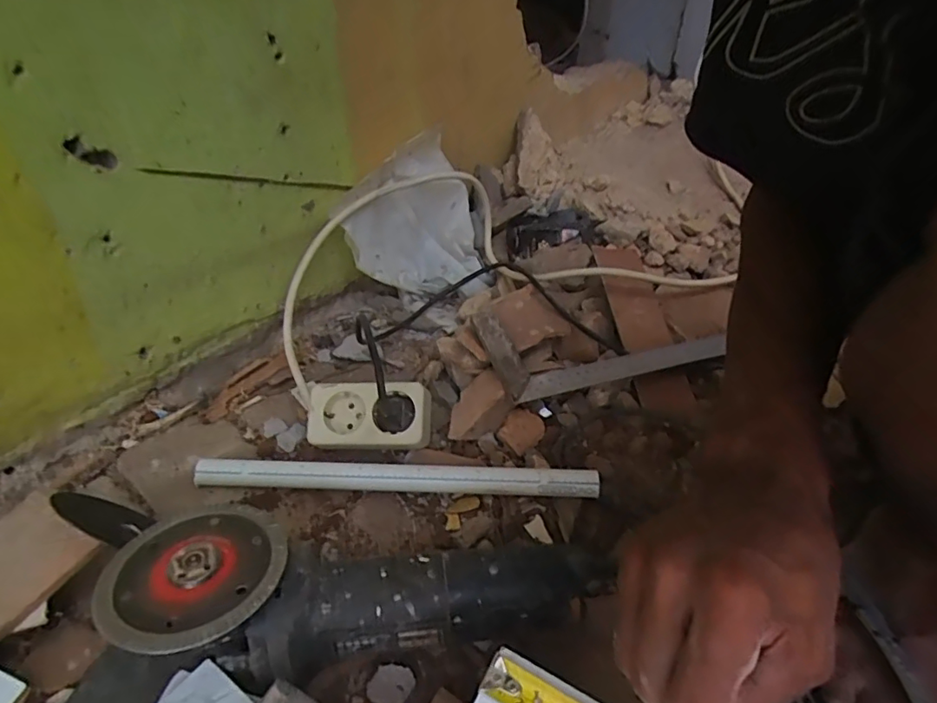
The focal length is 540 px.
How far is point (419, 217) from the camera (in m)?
0.619
